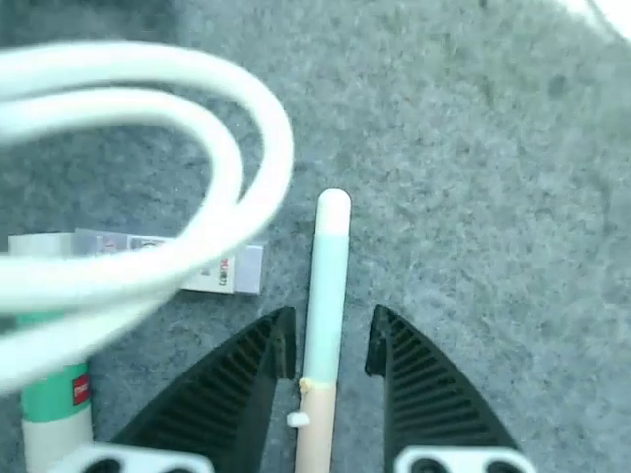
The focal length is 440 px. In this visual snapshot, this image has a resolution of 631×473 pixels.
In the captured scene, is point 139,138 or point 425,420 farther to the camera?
point 139,138

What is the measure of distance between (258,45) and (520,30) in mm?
89

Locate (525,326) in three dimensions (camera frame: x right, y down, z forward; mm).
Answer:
(69, 31, 156)

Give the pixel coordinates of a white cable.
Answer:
(212, 109)

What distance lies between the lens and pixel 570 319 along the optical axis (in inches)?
6.12

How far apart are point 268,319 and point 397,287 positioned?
0.055 m

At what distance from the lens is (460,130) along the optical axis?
154 millimetres

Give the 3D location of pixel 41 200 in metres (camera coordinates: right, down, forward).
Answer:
(-0.100, -0.013, 0.157)

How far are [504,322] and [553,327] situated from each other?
17 mm

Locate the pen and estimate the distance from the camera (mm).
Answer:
[325, 267], 148 mm

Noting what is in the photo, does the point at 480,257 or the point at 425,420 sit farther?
the point at 480,257

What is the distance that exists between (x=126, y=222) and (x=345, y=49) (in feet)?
0.318

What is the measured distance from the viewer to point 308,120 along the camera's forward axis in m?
0.154

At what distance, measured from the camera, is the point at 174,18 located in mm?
154

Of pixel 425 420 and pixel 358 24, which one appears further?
pixel 358 24

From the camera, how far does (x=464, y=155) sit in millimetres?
154

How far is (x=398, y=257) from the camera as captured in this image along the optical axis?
156 millimetres

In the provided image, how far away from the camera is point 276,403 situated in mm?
159

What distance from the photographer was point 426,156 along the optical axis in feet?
0.506
